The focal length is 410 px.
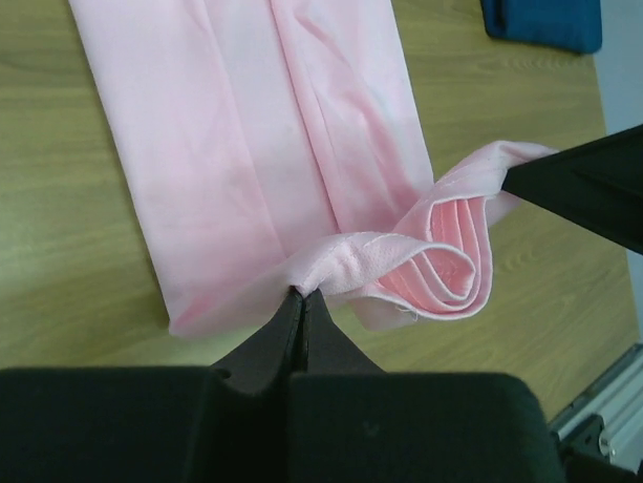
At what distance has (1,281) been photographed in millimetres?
199

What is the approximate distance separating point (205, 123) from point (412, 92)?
0.198 m

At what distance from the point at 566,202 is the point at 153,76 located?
0.243 metres

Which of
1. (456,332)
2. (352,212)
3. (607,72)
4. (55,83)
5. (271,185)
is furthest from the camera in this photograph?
(607,72)

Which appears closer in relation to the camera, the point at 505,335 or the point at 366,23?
the point at 366,23

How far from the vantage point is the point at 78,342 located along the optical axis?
215mm

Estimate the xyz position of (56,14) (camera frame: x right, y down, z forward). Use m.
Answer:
(-0.143, -0.122, 0.221)

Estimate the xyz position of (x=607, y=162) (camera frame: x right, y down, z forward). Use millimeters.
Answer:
(141, -39, 199)

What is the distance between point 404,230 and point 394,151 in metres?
0.180

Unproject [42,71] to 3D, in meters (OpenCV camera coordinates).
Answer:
(-0.147, -0.089, 0.215)

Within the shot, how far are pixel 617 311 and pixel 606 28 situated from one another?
39.9cm

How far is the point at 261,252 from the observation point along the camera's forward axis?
27.7cm

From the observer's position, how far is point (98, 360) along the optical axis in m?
0.220

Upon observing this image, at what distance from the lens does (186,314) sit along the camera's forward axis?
244 millimetres

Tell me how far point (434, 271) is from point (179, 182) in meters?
0.164

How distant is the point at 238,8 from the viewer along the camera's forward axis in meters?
0.280

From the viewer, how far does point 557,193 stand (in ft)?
0.698

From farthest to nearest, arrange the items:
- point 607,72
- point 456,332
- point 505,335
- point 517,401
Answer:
point 607,72, point 505,335, point 456,332, point 517,401

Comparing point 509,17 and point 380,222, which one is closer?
point 380,222

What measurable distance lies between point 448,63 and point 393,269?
0.315 meters

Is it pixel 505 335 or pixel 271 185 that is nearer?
pixel 271 185

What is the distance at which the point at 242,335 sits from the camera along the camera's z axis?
10.46 inches

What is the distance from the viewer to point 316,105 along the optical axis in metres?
0.308
